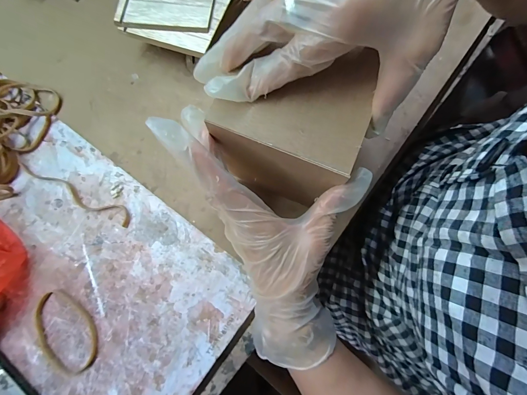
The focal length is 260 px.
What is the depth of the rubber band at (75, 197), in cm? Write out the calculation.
Edge pixels: (20, 166), (130, 216)
Actual size ~ 13.3 cm
Apparent size = sqrt((130 - 20)**2 + (216 - 166)**2) = 121 px
Distance from the camera = focal length * actual size / apparent size = 260 * 13.3 / 121 = 28.6 cm
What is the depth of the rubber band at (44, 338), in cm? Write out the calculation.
Edge pixels: (65, 292), (66, 375)
Actual size ~ 8.1 cm
Apparent size = sqrt((66 - 65)**2 + (375 - 292)**2) = 83 px
Distance from the camera = focal length * actual size / apparent size = 260 * 8.1 / 83 = 25.4 cm
